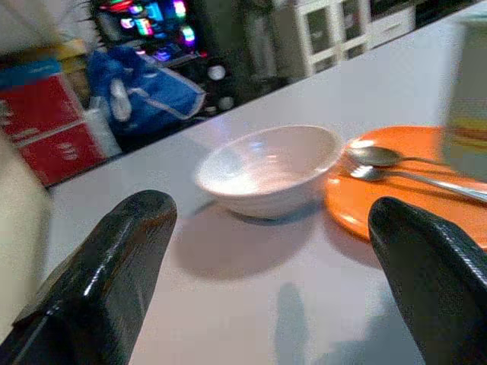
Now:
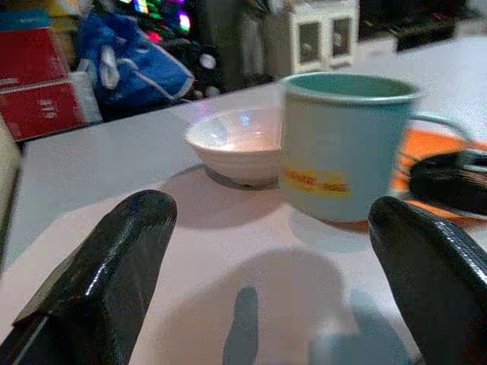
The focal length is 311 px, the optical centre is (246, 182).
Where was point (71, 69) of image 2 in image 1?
[85, 108]
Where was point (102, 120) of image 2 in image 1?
[121, 152]
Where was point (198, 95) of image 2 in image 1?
[211, 111]
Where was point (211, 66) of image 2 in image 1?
[221, 76]
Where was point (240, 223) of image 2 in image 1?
[265, 269]
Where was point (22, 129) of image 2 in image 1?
[49, 175]
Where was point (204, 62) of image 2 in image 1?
[212, 75]
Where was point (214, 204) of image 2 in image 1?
[236, 247]
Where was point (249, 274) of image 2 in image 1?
[279, 336]
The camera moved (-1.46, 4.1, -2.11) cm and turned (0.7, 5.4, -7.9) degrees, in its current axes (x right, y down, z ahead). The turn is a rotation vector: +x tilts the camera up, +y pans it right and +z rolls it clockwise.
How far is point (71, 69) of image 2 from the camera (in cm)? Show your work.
Same point in image 1: (85, 108)
Lens distortion: small
Corrected for the turn = (85, 108) rotated by (-0.7, -5.4, 7.9) degrees = (59, 84)
Parallax in y = 84 - 69 = 15 px
Pixels from centre = 84 - 182 = -98 px
Depth = (focal length * move down - pixels from centre * move ahead) / parallax = (311 * 4.1 - (-98) * (-2.11)) / 15 = (1275.1 - 206.78) / 15 = 1068.32 / 15 = 71.2 cm
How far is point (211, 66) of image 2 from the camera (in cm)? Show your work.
Same point in image 1: (221, 76)
Lens distortion: small
Corrected for the turn = (221, 76) rotated by (-0.7, -5.4, 7.9) degrees = (206, 75)
Parallax in y = 75 - 66 = 9 px, too small to triangulate
Estimated depth: about 107.4 cm
